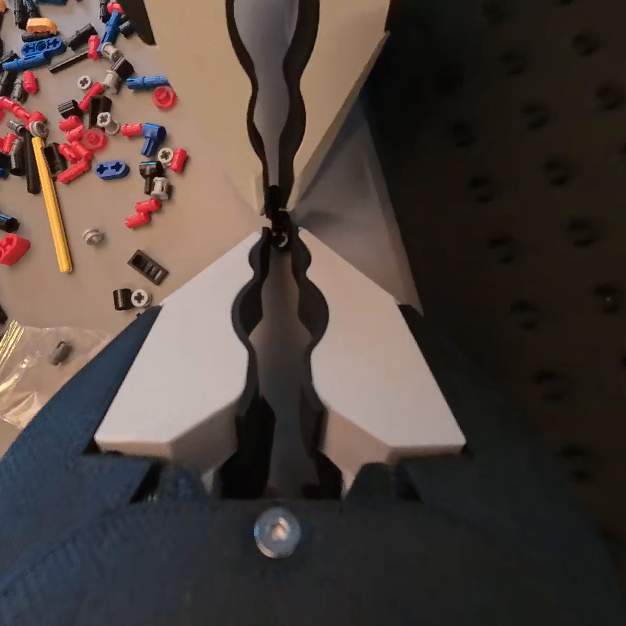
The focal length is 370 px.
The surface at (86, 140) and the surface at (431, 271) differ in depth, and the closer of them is the surface at (431, 271).
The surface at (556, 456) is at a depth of 5 inches.
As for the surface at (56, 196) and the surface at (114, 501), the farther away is the surface at (56, 196).
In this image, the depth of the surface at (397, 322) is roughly 4 inches.
